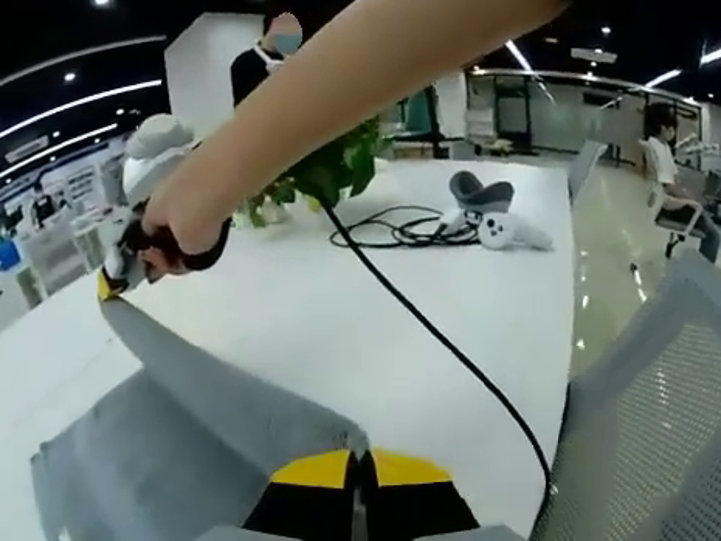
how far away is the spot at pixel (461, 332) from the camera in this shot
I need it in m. 0.354
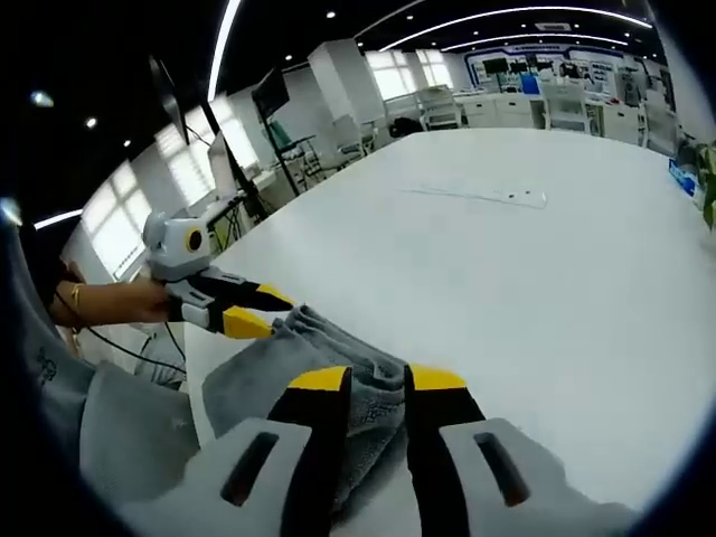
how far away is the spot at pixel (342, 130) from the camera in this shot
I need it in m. 3.192
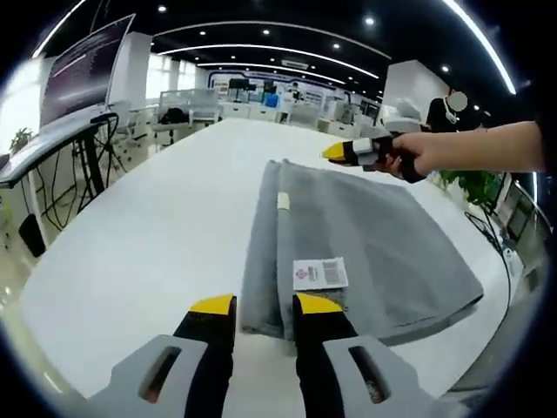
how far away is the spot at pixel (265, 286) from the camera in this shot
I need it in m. 0.146
